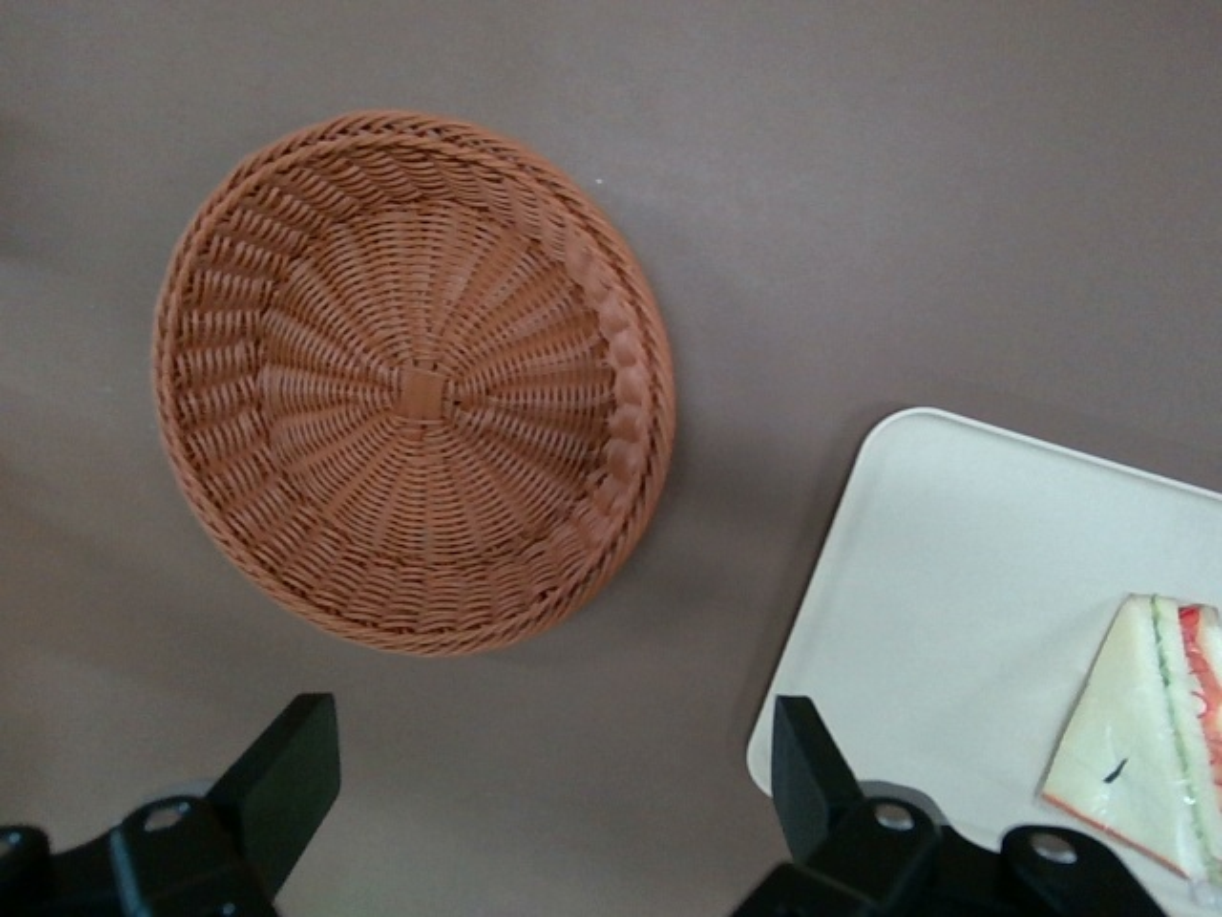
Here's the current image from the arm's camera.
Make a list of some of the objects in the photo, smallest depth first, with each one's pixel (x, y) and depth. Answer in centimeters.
- wrapped sandwich: [1138, 755]; 40.5 cm
- brown wicker basket: [411, 381]; 43.6 cm
- white tray: [969, 577]; 43.9 cm

